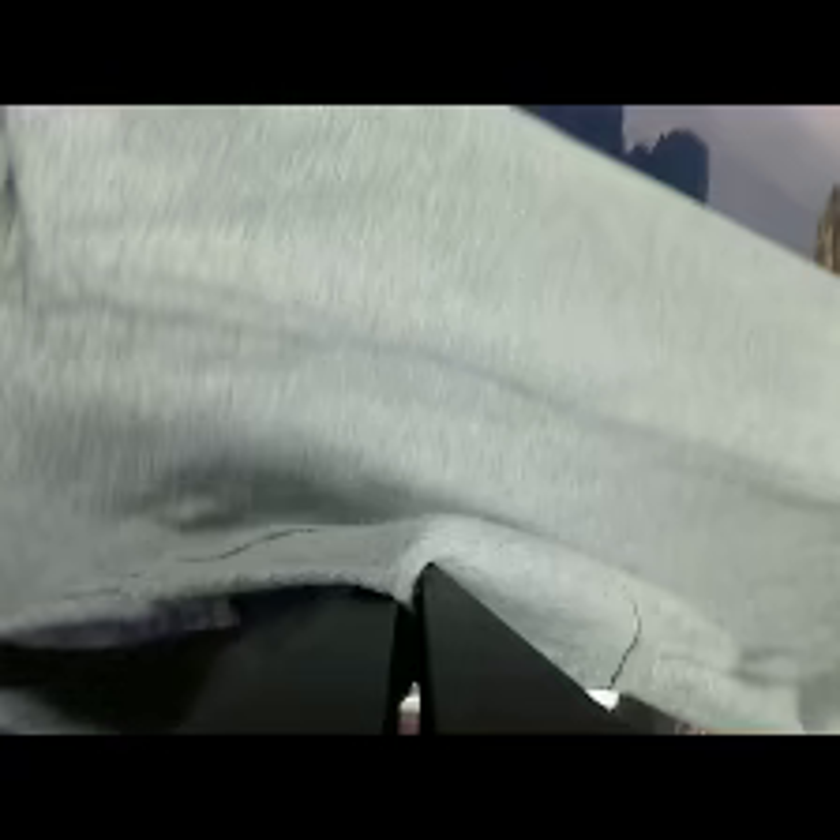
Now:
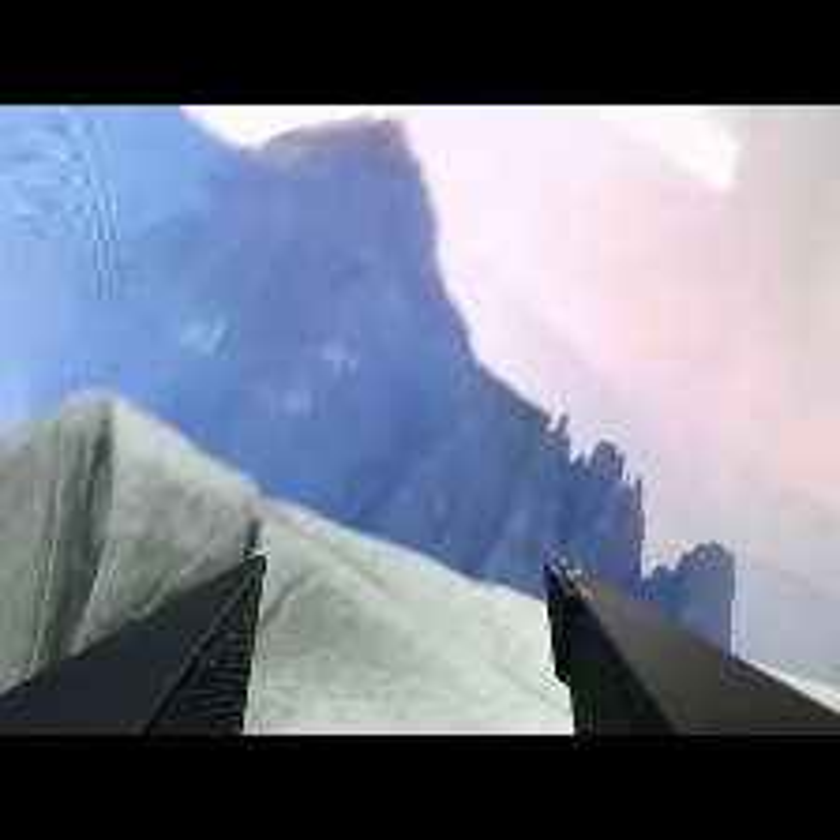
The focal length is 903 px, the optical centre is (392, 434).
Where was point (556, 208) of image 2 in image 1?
out of view
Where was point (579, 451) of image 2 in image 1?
out of view
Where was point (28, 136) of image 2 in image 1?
out of view
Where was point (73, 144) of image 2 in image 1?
out of view
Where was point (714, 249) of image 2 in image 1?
out of view
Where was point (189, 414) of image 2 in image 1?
out of view
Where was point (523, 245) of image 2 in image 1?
out of view
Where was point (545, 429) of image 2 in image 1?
out of view
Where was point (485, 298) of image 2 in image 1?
out of view
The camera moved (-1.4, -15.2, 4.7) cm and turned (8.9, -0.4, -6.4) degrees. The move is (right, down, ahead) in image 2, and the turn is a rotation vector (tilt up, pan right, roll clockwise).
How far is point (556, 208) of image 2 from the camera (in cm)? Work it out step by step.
Same point in image 1: out of view, so can't triangulate
Depth ≈ 41.2 cm
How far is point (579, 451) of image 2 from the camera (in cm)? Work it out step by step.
Same point in image 1: out of view, so can't triangulate
Depth ≈ 41.3 cm
